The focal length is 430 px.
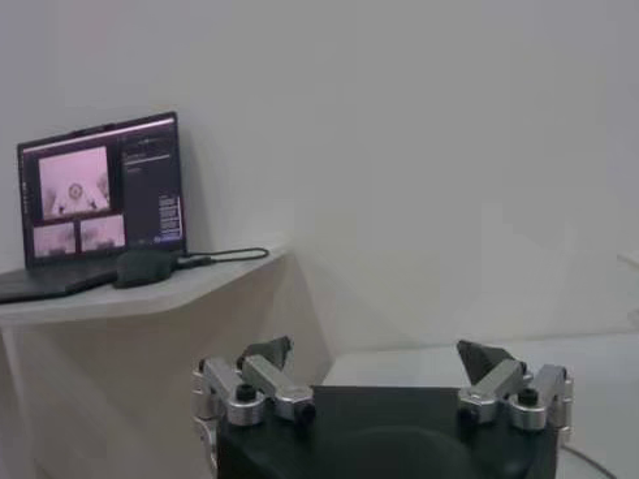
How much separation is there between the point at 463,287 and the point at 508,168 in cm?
20.1

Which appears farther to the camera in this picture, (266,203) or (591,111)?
(266,203)

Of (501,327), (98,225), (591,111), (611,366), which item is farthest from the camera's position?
(98,225)

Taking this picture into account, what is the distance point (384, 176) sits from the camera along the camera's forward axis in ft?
2.310

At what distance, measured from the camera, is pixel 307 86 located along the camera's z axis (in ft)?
2.384

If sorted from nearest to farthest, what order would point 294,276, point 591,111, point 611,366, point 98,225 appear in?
1. point 611,366
2. point 591,111
3. point 294,276
4. point 98,225

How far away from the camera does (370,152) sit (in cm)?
70.7

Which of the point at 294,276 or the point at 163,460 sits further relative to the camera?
the point at 163,460

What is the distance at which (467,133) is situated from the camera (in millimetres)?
656

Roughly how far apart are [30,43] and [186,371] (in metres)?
0.710

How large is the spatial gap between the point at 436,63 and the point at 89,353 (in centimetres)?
88.5

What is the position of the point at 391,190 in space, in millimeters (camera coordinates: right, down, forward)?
(120, -81, 704)

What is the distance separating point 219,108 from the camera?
2.562 feet

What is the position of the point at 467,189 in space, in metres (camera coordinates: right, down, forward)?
(0.238, -0.080, 0.666)

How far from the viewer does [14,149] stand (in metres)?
0.924

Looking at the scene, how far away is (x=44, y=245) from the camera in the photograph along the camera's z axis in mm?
879

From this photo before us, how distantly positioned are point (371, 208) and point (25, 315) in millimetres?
488

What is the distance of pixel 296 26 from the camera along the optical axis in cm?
72.1

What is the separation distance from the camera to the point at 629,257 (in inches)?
13.34

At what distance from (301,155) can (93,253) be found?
0.439 metres

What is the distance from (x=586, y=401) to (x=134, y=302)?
518 mm

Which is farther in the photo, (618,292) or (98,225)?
(98,225)

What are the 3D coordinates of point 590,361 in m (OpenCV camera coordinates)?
(0.372, 0.168, 0.553)
